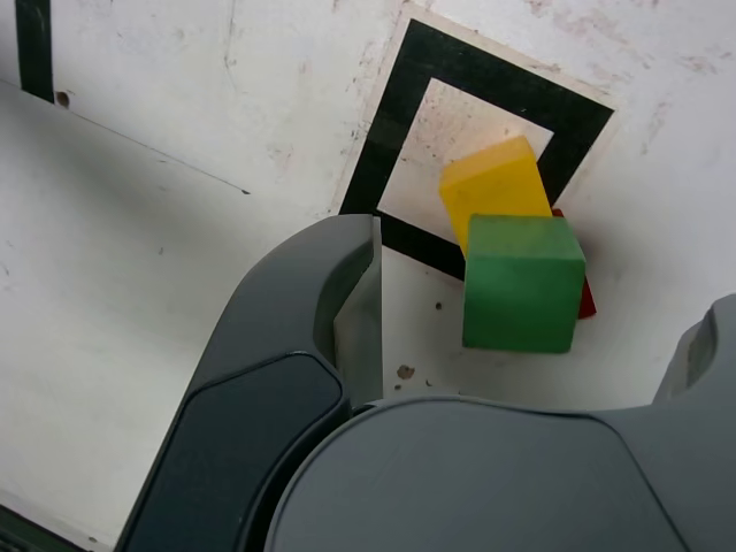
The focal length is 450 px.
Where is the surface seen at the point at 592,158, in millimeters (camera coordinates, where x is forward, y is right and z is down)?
(205, 105, -55)

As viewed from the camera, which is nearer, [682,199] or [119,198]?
[682,199]

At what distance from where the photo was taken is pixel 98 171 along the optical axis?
0.869 ft

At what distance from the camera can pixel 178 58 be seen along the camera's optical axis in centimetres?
22.3

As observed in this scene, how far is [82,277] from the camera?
1.014 ft

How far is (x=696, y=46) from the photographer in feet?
0.58

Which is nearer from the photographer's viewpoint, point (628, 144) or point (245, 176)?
point (628, 144)

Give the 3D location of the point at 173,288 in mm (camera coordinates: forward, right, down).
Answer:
(297, -127, 8)

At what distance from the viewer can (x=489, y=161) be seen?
7.53 inches

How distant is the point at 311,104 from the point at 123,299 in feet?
0.65

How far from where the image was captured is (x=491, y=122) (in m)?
0.21

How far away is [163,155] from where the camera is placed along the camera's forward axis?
25.1cm

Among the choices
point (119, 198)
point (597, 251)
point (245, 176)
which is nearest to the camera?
point (597, 251)

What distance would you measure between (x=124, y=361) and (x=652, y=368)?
35.8 centimetres

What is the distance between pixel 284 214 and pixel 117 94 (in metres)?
0.11

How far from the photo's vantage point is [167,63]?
0.23 m

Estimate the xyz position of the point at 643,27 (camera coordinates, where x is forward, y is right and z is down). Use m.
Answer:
(0.178, 0.112, -0.100)

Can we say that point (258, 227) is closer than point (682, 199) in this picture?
No

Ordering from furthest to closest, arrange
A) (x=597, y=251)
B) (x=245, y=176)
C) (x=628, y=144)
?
1. (x=245, y=176)
2. (x=597, y=251)
3. (x=628, y=144)

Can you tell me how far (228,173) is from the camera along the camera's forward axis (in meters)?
0.25

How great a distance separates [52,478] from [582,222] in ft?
1.76

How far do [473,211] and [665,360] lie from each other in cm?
15.3

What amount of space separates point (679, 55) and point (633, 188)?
0.182 ft
